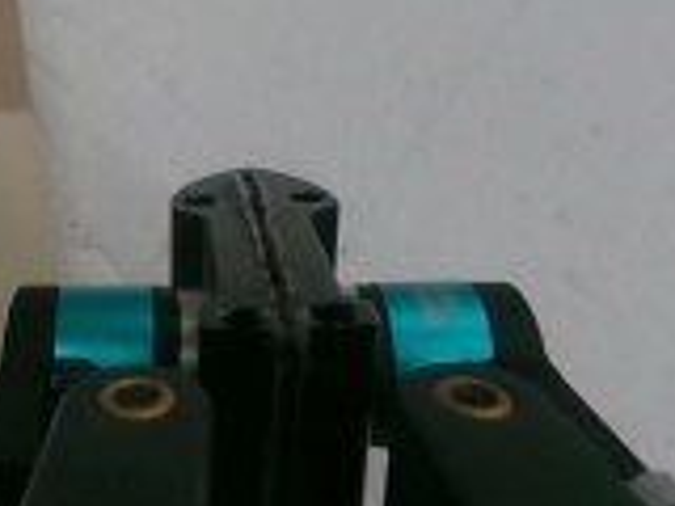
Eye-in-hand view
does point <364, 352> sit closer to the lens than point <348, 124> does
A. Yes
B. No
A
What's the distance to point <478, 318> from the camera position?
A. 135 millimetres
B. 81 millimetres
C. 225 millimetres
B
What's the length of the vector from point <546, 250> to point <542, 10>?
A. 17 millimetres
B. 30 millimetres
C. 9 millimetres
D. 53 millimetres
D
Measure the straight-line distance from point <478, 318> to point <153, 35>.
A. 103 millimetres
B. 147 millimetres
A
Is it more than 90 millimetres from the camera to point <546, 250>?
A. No
B. Yes
B
distance from camera to point <542, 10>?
A. 904 millimetres
B. 319 millimetres
C. 537 millimetres
D. 189 millimetres
D
Need to know the nearer one: point <153, 35> or point <440, 385>.
A. point <153, 35>
B. point <440, 385>
B
